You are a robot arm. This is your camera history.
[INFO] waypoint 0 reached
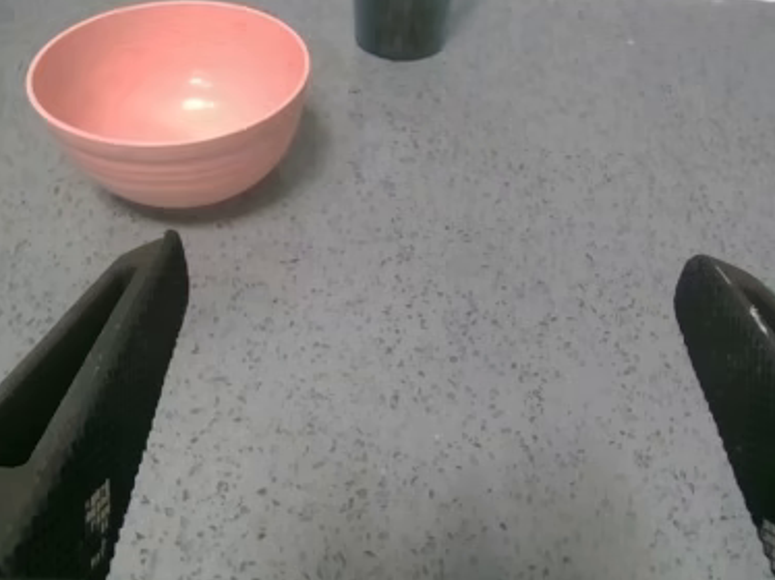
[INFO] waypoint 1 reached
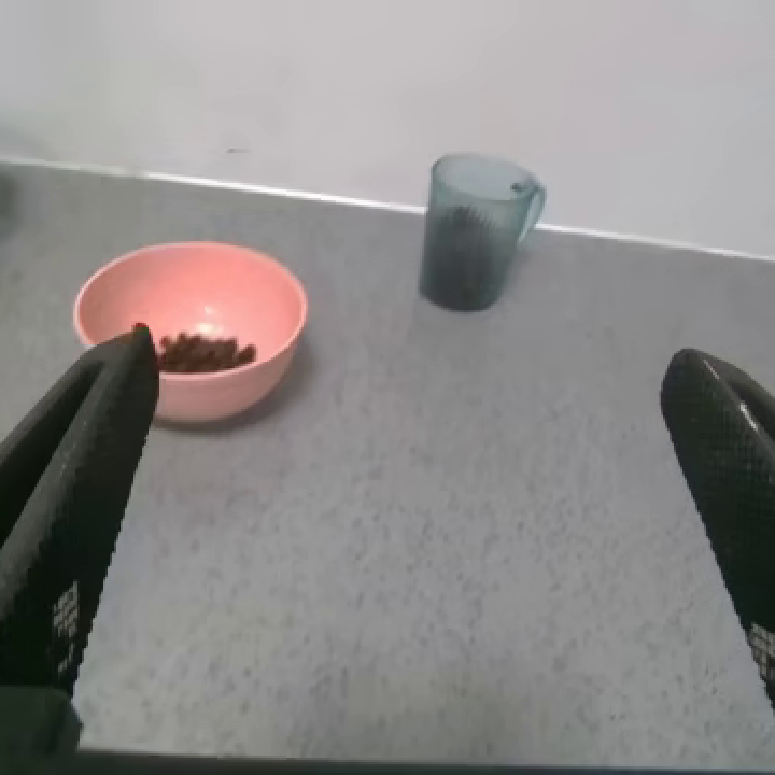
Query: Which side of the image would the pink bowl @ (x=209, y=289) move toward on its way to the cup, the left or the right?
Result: right
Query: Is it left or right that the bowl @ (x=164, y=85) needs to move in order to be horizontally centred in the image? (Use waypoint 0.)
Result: right
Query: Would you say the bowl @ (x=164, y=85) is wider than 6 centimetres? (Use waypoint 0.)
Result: Yes
